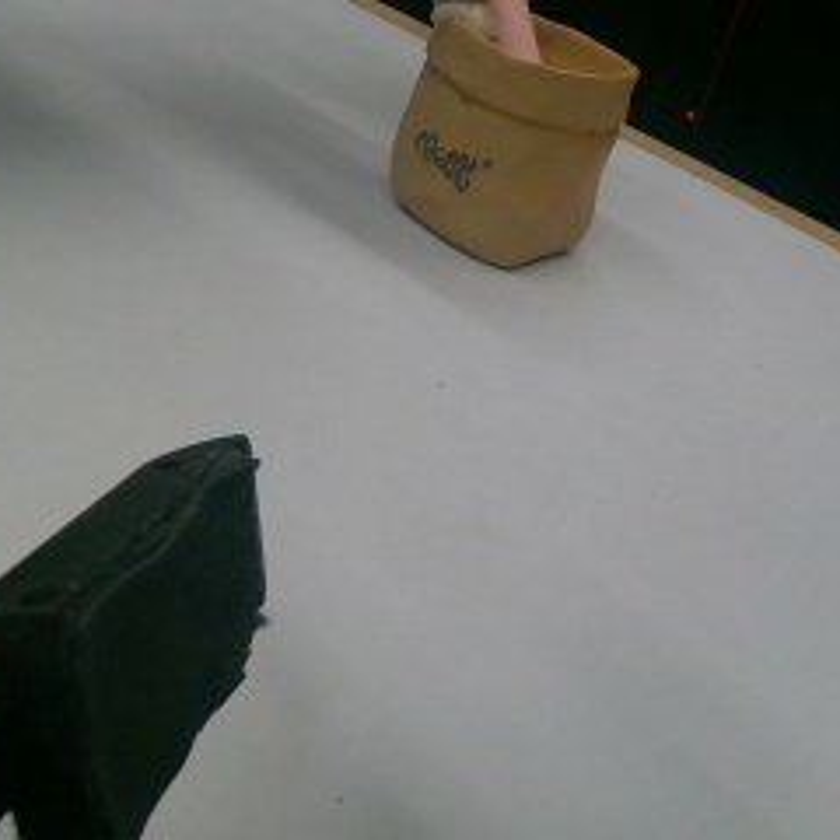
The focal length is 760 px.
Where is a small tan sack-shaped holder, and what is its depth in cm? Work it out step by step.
Location: (505, 134)
Edges: (410, 105), (599, 168)
Apparent span = √((599 − 410)² + (168 − 105)²) = 199 px
Actual span ≈ 7.6 cm
Distance = focal length × actual span ÷ apparent span = 760 × 7.6 ÷ 199 = 29.0 cm
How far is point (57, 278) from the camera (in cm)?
22.4
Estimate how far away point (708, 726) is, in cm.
16.3
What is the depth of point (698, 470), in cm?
23.1
